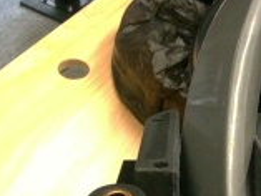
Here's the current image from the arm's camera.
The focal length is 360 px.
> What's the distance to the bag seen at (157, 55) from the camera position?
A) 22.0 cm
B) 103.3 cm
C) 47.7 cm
C
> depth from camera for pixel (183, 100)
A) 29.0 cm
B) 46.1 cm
B
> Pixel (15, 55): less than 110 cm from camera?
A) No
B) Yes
A
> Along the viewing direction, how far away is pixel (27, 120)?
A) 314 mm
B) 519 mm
B
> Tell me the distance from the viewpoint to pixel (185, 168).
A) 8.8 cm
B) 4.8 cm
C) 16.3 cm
A
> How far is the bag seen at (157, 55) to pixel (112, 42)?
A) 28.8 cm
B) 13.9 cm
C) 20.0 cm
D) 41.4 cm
C
